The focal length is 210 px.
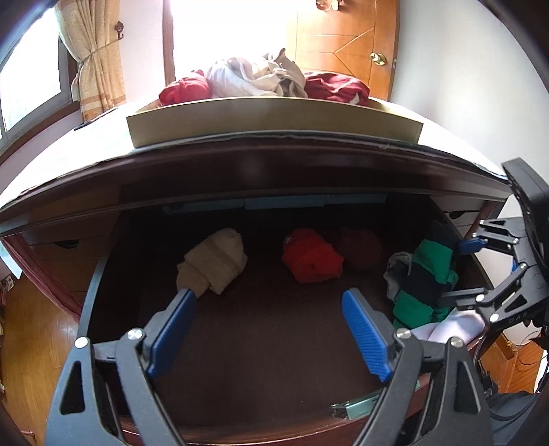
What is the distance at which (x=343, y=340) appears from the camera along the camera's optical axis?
18.7 cm

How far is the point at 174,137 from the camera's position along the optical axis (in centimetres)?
14.7

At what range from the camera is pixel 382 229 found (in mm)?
295

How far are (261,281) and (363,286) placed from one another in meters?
0.124

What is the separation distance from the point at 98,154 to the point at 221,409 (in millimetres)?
270

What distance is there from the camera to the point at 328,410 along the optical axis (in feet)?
0.443

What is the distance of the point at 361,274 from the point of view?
9.56 inches

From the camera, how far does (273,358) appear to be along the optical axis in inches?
6.87

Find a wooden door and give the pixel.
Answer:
[347,47]

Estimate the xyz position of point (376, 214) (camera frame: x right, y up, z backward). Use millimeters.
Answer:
(180, 34, -317)

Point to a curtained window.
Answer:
(96, 58)

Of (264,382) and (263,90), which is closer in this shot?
(264,382)

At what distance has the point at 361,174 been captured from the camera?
0.182m

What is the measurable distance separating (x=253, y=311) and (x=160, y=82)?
1245mm

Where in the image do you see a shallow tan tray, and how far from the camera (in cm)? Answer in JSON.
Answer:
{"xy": [274, 120], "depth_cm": 15.3}

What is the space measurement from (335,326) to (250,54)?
14.75 inches

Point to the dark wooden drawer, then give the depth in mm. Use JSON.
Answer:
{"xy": [268, 347], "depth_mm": 182}

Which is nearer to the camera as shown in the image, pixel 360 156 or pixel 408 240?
pixel 360 156

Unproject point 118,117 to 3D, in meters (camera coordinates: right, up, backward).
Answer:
(-0.307, 0.238, -0.296)

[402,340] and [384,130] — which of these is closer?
[402,340]

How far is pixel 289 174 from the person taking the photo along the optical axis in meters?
0.174
